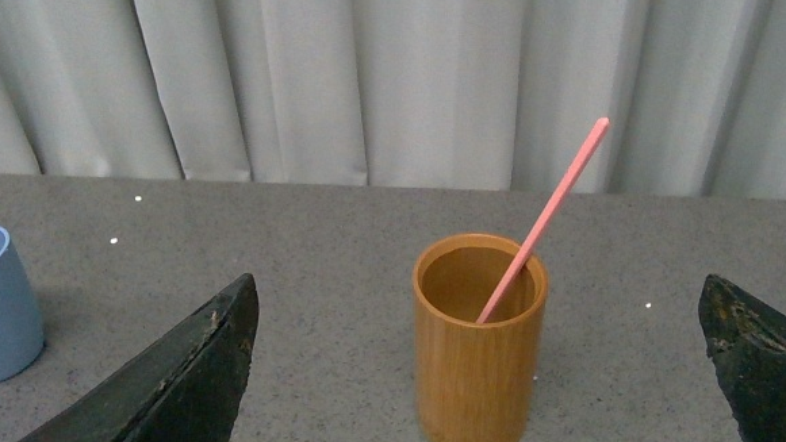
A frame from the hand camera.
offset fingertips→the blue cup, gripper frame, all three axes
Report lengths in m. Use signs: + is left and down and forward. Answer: 0.315, 0.230, 0.212
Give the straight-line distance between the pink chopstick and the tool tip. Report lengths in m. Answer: 0.238
